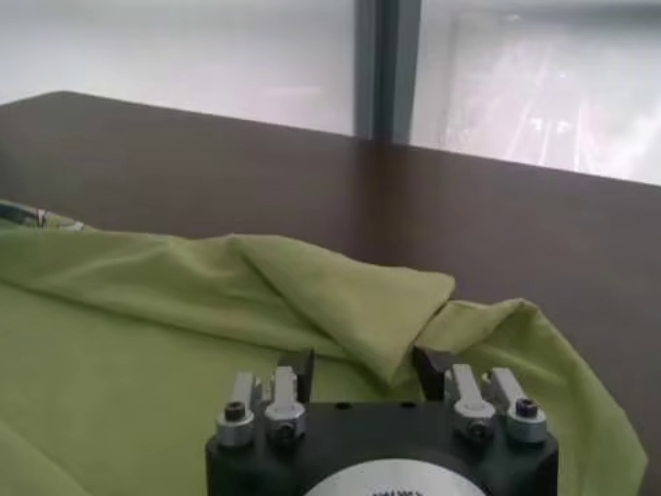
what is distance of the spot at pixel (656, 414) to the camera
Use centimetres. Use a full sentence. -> From the lens, the spot at pixel (656, 414) is about 22.4 centimetres away.
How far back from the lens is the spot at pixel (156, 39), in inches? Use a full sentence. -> The z-distance from the camera to the spot at pixel (156, 39) is 33.8 inches.
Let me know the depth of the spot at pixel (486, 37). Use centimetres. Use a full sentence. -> The camera sees the spot at pixel (486, 37) at a depth of 63.1 centimetres.
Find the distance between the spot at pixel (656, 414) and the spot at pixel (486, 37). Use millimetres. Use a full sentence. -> In the real scene, the spot at pixel (656, 414) and the spot at pixel (486, 37) are separated by 566 millimetres, point to point.
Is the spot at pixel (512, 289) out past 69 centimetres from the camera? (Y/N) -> N.
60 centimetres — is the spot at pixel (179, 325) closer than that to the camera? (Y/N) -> Y.
